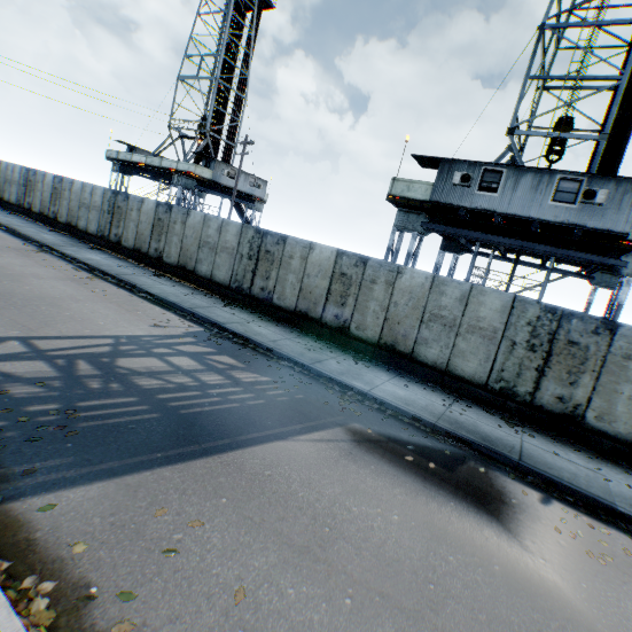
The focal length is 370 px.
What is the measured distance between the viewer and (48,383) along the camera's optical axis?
6.93m

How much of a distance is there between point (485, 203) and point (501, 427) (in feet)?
28.4

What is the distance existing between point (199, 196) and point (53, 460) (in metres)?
43.0

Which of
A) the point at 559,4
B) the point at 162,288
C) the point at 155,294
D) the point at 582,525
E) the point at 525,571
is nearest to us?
the point at 525,571

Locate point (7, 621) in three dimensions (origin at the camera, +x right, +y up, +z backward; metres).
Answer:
(-2.42, -2.39, -3.13)

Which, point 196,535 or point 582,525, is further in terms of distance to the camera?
point 582,525

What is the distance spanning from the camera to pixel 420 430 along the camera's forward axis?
8.74m

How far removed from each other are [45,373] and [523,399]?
11.6m

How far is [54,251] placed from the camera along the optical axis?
1818cm

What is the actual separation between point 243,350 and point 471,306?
278 inches

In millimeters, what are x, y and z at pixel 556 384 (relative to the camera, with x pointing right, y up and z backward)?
(6663, -1878, -9956)

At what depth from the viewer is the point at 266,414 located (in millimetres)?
7734

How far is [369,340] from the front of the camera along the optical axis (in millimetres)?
12889

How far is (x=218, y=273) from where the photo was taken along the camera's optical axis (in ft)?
54.8

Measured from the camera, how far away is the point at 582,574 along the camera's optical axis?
17.7 ft

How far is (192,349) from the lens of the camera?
33.6ft

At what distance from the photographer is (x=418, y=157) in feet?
50.4

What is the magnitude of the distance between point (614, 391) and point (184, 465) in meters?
10.3

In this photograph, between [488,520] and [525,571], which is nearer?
[525,571]

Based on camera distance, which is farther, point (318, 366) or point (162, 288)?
point (162, 288)

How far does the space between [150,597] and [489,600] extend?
3875 millimetres

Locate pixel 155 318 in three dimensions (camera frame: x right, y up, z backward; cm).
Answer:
(-515, -4, -1210)

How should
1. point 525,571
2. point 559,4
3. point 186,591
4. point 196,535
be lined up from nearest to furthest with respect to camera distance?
point 186,591
point 196,535
point 525,571
point 559,4
